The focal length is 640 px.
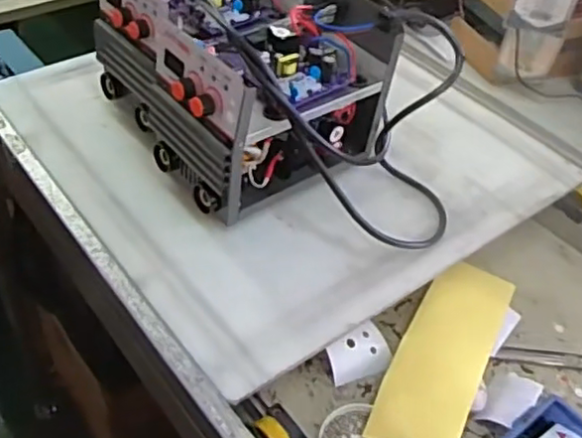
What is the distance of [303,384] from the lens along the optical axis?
0.70 m

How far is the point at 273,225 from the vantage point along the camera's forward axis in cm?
74.5

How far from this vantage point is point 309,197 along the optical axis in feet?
2.55

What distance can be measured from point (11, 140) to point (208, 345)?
38.7cm

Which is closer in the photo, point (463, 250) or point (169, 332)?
point (169, 332)

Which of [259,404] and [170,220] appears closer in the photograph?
[259,404]

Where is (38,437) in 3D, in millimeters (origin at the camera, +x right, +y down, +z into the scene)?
(-502, 434, 1237)

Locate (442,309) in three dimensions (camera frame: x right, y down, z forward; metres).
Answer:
(0.173, 0.104, 0.762)

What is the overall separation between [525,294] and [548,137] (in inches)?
9.36

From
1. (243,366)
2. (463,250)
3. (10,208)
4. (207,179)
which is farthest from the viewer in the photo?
(10,208)

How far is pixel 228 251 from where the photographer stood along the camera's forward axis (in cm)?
71.5

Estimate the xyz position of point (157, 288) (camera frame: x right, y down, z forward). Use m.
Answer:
(-0.140, 0.073, 0.663)

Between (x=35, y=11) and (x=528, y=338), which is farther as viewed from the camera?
(x=35, y=11)

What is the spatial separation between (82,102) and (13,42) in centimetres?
28.2

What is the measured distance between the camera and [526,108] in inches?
38.71

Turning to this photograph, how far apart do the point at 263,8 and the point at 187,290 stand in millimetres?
385

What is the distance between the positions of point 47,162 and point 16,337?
1.923ft

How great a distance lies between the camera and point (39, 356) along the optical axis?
123.2 centimetres

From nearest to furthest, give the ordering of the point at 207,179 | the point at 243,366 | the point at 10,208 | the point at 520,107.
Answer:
the point at 243,366 < the point at 207,179 < the point at 10,208 < the point at 520,107

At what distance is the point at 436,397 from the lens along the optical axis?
2.216 ft

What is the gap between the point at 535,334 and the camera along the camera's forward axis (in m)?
0.79

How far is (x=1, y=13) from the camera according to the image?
123.7cm

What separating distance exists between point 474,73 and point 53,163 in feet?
2.10
